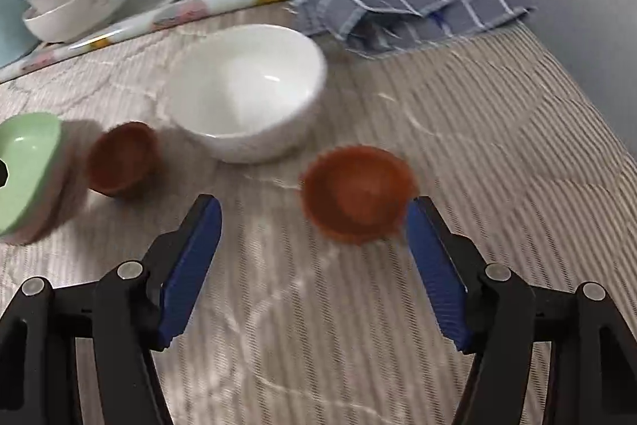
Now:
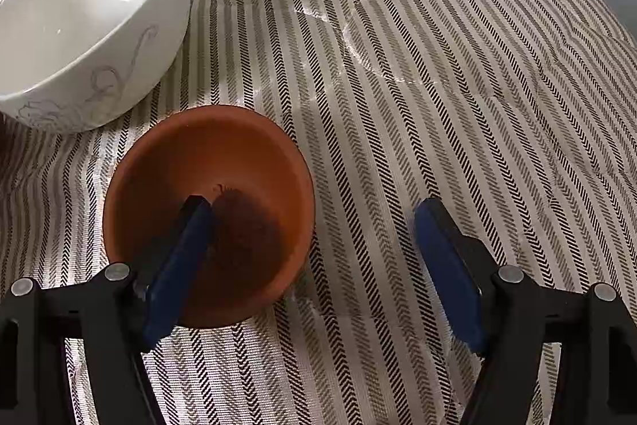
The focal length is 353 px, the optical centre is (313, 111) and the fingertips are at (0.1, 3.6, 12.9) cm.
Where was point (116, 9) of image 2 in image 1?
[269, 86]
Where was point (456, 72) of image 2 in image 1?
[471, 130]
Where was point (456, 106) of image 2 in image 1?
[473, 150]
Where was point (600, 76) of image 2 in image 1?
[558, 125]
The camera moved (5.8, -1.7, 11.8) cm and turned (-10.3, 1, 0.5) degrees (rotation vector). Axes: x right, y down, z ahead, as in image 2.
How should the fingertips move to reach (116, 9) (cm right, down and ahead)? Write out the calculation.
Same point in image 1: (269, 86)
Lens distortion: too large to triangulate
Estimated depth ≈ 16.9 cm
Right of the camera ≈ -11.0 cm
Down from the camera ≈ -5.7 cm
From the fingertips = (right, down, depth) - fingertips = (-11.0, -5.7, 16.9) - (0.1, 3.6, 12.9) = (-11.1, -9.3, 4.0) cm
Between the fingers? no
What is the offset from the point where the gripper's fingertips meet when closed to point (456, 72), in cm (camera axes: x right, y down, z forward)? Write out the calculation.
Same point in image 1: (471, 130)
Lens distortion: small
Without the rotation = (471, 130) rotated by (10.3, -1, -0.5) degrees = (465, 65)
Shift in x = 465 - 456 = 9 px, too small to triangulate
Estimated depth ≈ 15.4 cm
Right of the camera ≈ 6.6 cm
Down from the camera ≈ -1.8 cm
From the fingertips = (right, down, depth) - fingertips = (6.6, -1.8, 15.4) - (0.1, 3.6, 12.9) = (6.5, -5.4, 2.5) cm
Between the fingers? no
